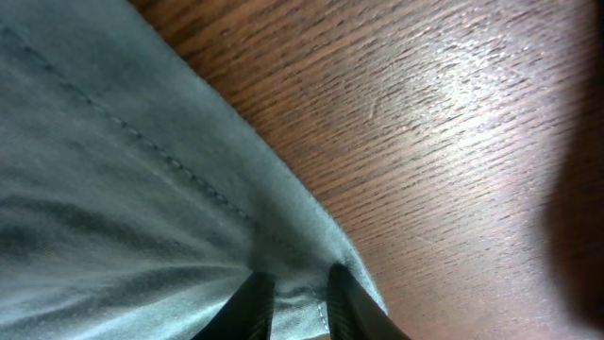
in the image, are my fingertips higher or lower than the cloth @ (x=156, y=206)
lower
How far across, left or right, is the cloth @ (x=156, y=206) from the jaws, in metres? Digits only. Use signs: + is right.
-0.035
